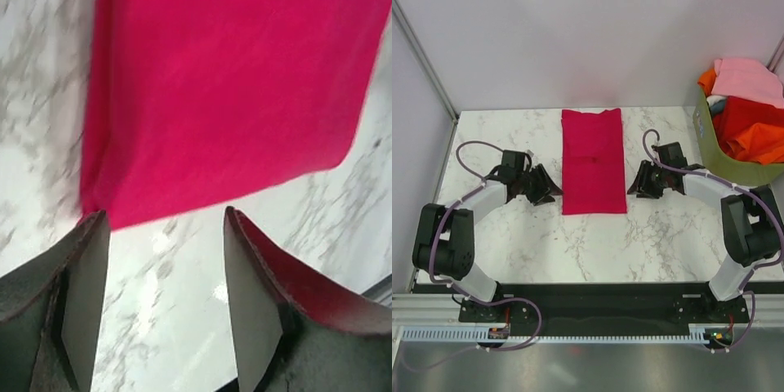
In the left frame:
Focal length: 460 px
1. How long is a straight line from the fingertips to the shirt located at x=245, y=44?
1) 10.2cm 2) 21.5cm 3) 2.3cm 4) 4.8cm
1
